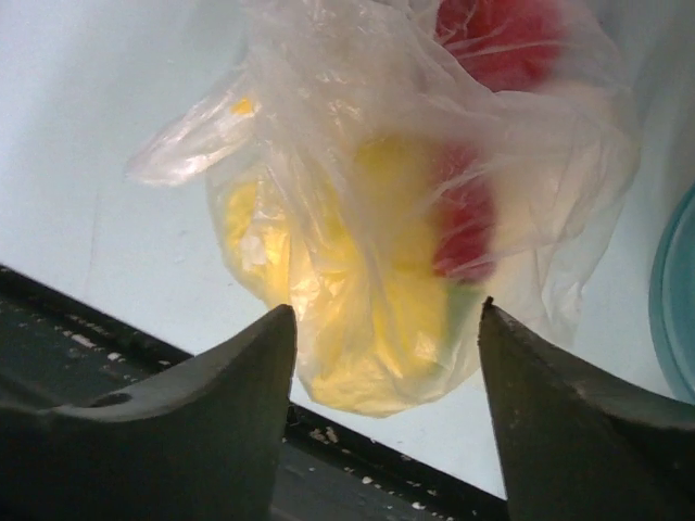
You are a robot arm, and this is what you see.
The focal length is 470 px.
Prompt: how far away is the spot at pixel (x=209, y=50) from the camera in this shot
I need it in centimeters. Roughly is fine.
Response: 33

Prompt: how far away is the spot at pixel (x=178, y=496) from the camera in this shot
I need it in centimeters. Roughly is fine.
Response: 7

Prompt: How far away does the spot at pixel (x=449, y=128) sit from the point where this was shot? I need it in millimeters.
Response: 156

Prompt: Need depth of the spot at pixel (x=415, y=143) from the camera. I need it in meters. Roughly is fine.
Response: 0.15

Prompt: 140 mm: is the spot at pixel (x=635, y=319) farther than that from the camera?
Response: yes

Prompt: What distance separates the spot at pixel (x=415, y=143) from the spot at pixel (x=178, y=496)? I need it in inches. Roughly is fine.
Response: 5

